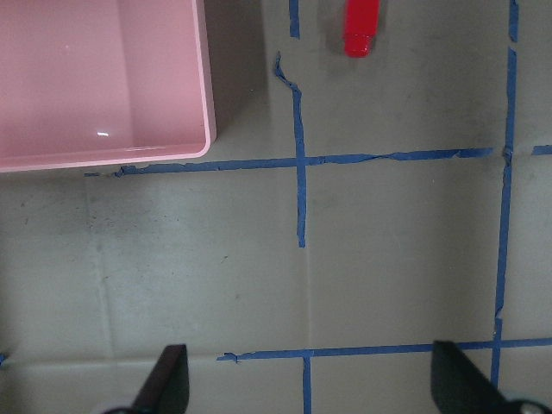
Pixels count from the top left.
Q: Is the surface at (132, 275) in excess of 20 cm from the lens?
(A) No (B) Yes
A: (B) Yes
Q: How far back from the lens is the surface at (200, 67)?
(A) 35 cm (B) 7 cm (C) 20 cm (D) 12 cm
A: (A) 35 cm
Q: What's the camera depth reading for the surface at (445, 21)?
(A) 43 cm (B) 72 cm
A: (A) 43 cm
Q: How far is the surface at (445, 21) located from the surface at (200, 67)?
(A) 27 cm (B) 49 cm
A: (A) 27 cm
